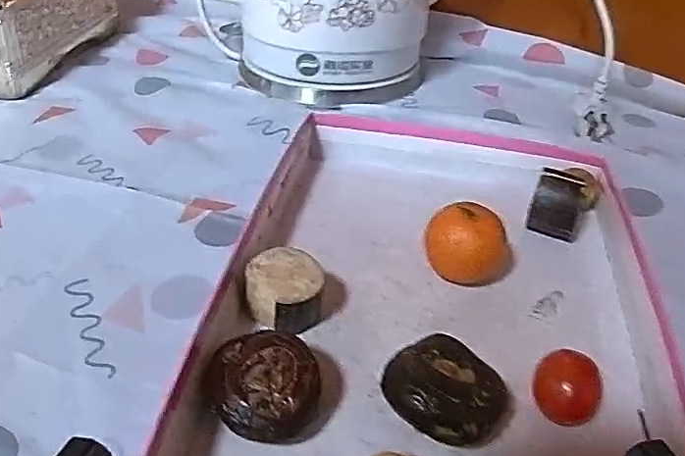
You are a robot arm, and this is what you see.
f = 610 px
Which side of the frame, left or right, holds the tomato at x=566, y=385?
right

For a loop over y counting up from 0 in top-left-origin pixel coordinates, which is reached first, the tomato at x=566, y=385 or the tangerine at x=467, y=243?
the tangerine

